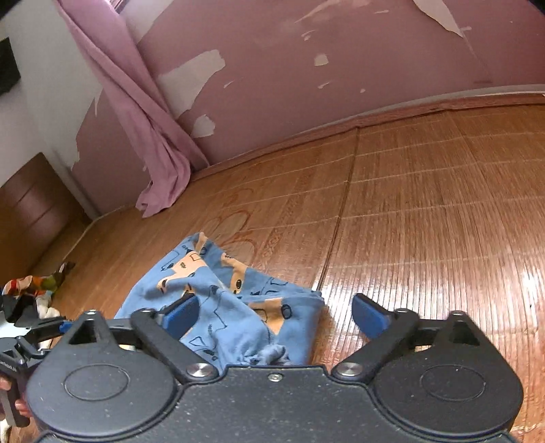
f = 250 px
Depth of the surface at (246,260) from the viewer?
Depth: 26.8 centimetres.

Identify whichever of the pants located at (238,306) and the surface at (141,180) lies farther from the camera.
The surface at (141,180) is farther.

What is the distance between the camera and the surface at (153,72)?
I'd estimate 52.1 centimetres.

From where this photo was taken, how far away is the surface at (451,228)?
Approximately 16.8 centimetres.

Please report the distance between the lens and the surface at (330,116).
Somewhere near 47.0 centimetres.

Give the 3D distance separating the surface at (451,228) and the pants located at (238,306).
It comes to 17.1 centimetres.

